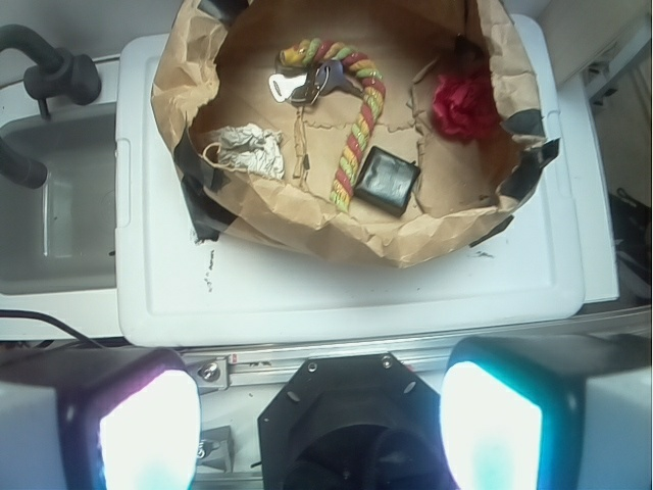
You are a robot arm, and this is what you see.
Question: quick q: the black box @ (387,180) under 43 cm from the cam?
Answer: yes

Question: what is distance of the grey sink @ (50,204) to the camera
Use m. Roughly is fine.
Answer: 0.31 m or so.

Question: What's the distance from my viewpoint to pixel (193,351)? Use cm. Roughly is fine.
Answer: That's 29 cm.

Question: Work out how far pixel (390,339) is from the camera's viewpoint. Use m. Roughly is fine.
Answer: About 0.28 m.

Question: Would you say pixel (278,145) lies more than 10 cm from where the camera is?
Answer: yes

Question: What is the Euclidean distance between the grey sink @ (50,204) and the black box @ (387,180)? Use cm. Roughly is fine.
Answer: Around 32 cm.

